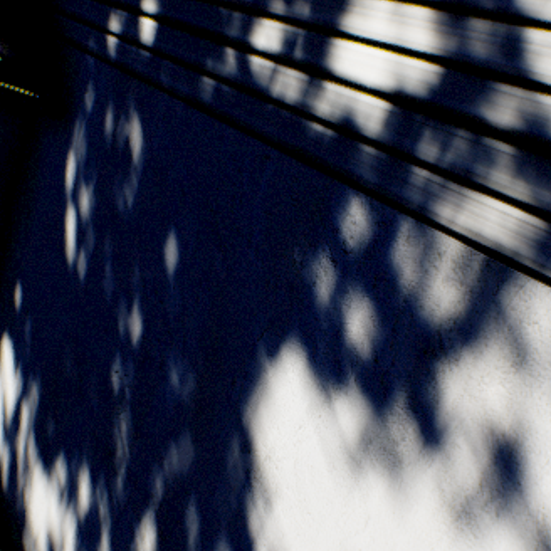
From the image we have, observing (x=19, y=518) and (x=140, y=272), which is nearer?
(x=140, y=272)

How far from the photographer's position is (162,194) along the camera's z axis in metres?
3.04

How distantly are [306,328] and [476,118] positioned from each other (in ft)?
3.27

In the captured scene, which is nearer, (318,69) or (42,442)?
(318,69)

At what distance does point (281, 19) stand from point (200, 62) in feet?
1.89

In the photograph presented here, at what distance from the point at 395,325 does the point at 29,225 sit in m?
3.38

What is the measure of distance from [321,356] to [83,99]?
271 cm

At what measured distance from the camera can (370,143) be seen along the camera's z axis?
2.09 metres

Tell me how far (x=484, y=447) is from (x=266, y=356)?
1014 millimetres

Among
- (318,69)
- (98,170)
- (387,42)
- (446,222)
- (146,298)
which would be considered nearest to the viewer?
(446,222)

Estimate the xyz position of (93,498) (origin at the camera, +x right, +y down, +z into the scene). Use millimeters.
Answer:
(-1141, 1404, 3285)

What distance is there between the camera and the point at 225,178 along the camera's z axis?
267cm

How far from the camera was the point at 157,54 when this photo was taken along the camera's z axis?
10.5 ft

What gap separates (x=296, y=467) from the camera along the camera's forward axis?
2.18 m

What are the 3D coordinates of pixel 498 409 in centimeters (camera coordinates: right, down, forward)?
(70, 42, 164)

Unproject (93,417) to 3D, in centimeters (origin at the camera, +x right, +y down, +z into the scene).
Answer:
(-115, 91, 337)

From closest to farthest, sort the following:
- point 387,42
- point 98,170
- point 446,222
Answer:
point 446,222 → point 387,42 → point 98,170

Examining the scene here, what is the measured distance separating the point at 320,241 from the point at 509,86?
34.1 inches

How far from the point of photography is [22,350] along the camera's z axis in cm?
420

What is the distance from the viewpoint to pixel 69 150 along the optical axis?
390cm

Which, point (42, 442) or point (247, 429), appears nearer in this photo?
point (247, 429)

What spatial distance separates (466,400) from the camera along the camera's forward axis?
1.72 meters

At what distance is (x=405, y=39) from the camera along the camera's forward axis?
2.03 metres
